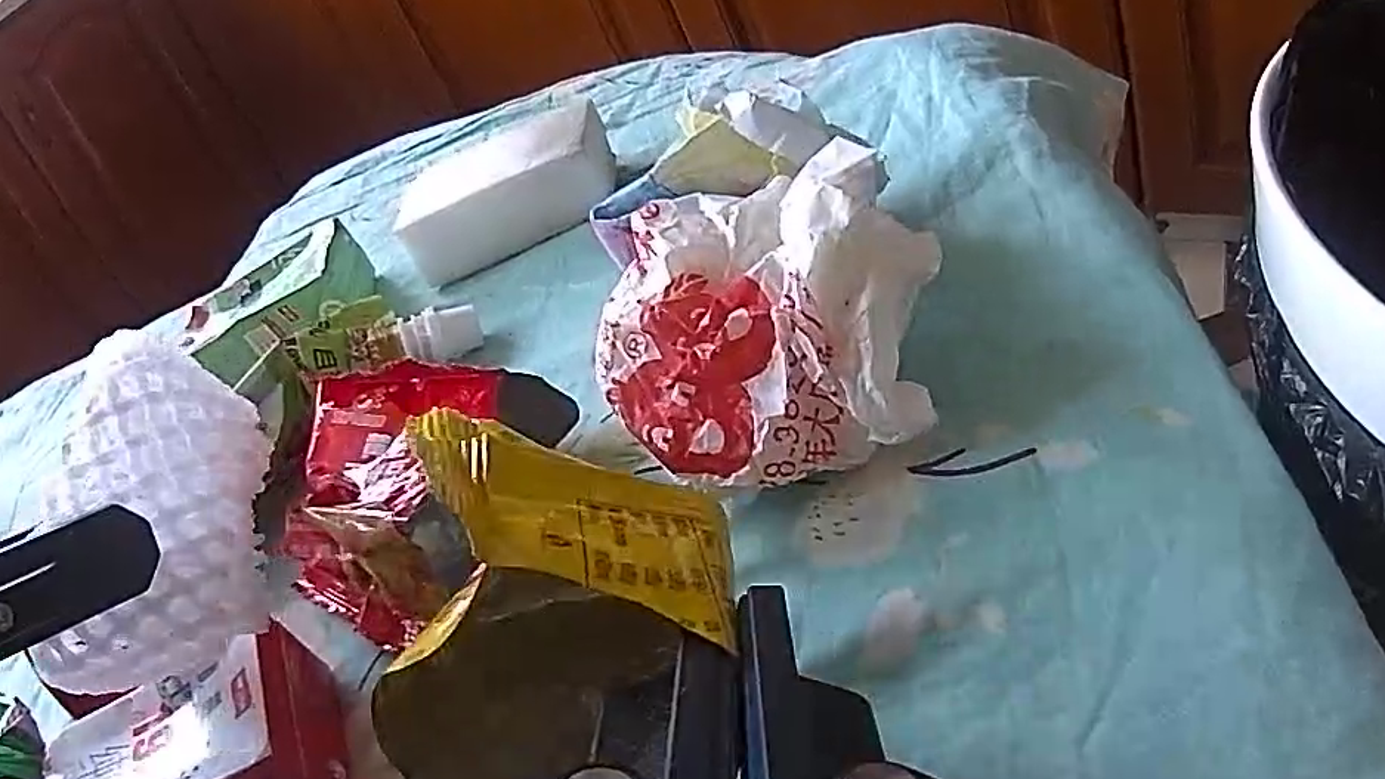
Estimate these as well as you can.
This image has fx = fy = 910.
Compared with the red-and-white bag seen at column 761, row 336, the yellow snack wrapper is, in distance from the camera, closer.
Sliding the red-and-white bag seen at column 761, row 336 over to the yellow snack wrapper would move it in the image in this vertical direction: down.
